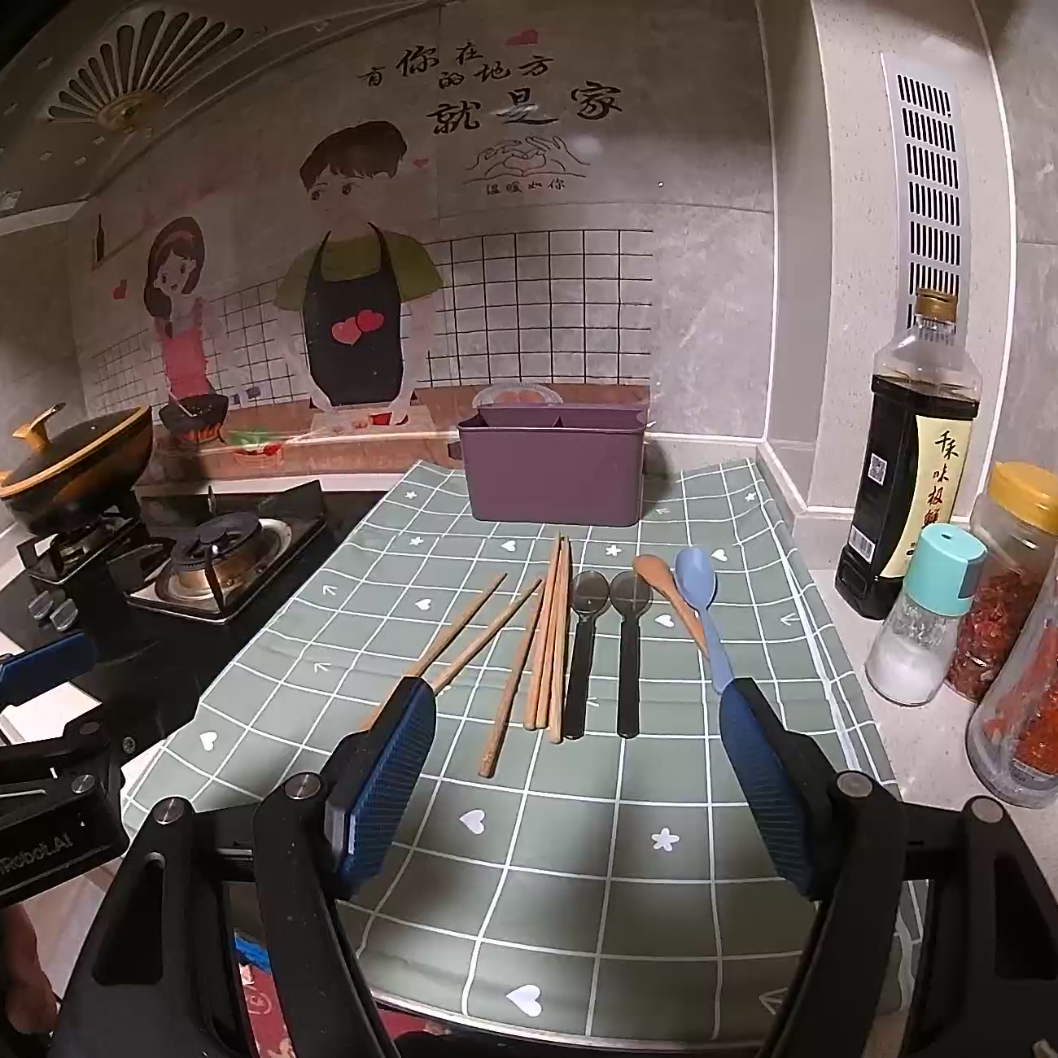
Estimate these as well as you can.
> Would a 4in slot accommodate the purple utensil box widthwise? (Y/N)
N
> Judging from the image, how far is the dark metal spoon at (590, 592) from the blue spoon at (694, 574) in inches? Reply in plain English.
Straight-line distance, the dark metal spoon at (590, 592) to the blue spoon at (694, 574): 3.5in.
> Is the blue spoon at (694, 574) nearer to the camera than the purple utensil box, or the other way round? Reply in plain English.
Between the purple utensil box and the blue spoon at (694, 574), the one more in the foreground is the blue spoon.
